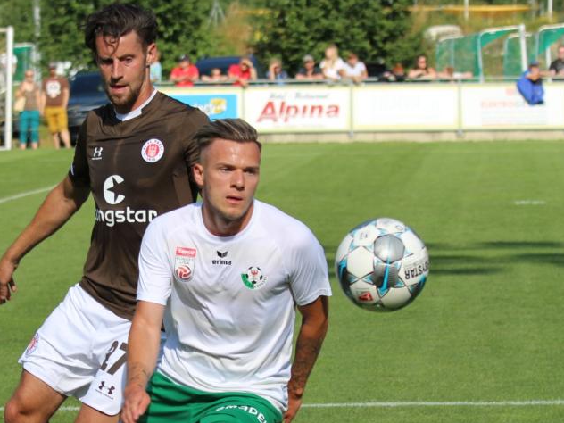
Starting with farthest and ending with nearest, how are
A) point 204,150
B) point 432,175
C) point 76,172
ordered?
point 432,175 > point 76,172 > point 204,150

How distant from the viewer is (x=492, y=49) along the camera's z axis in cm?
5770

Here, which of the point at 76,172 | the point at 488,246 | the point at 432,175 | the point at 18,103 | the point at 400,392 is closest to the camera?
the point at 76,172

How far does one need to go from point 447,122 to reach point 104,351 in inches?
1161

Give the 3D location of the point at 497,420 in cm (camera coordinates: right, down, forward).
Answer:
(116, 112, 849)

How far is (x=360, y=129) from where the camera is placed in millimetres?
35134

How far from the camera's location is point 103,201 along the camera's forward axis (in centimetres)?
617

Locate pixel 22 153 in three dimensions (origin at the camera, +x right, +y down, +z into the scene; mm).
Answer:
(-5594, -1264, 33966)

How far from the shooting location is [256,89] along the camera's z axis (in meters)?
35.2

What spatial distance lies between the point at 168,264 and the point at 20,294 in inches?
321

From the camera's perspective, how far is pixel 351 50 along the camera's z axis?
4776 centimetres

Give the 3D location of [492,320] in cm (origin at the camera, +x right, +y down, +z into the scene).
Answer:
(157, 82, 1187)

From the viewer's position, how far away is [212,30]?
5549 centimetres

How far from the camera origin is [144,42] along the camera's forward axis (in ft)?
19.6

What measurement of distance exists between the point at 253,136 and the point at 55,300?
26.0ft

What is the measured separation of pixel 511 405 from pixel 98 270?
3.46 metres

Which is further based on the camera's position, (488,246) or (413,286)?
(488,246)

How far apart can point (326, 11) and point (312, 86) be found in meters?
12.6

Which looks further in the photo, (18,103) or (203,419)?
(18,103)

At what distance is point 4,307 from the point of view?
12.7m

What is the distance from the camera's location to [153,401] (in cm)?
556

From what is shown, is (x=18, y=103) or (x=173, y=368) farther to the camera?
(x=18, y=103)

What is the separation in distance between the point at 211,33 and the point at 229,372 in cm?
4424
